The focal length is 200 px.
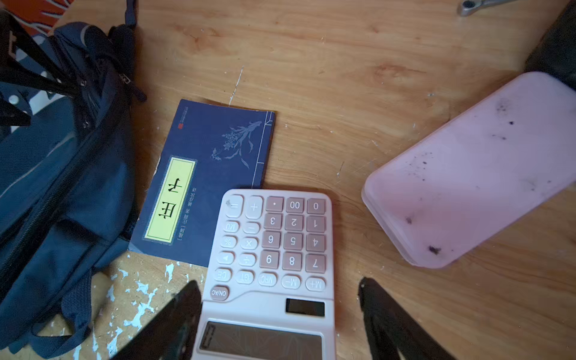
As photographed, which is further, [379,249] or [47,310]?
[47,310]

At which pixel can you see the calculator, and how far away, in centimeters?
[274, 243], 20.0 centimeters

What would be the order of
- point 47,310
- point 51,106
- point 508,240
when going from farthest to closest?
1. point 51,106
2. point 47,310
3. point 508,240

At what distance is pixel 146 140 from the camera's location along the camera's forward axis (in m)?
0.307

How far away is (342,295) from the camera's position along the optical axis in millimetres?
194

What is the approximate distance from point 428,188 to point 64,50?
552mm

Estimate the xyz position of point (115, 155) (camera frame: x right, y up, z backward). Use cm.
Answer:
(-20.4, 2.0, -24.9)

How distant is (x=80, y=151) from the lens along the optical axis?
232 mm

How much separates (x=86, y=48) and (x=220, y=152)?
28.9cm

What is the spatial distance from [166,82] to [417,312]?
17.17 inches

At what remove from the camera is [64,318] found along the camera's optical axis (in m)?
0.247

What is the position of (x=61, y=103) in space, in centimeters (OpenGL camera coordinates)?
(-31.4, 9.3, -28.7)

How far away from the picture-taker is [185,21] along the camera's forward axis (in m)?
0.379

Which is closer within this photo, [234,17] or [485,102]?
[485,102]

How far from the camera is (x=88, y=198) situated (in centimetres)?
23.5

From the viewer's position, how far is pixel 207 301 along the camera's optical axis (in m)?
0.184

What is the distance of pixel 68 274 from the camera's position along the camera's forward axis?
0.221 meters

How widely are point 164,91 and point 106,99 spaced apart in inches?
3.32
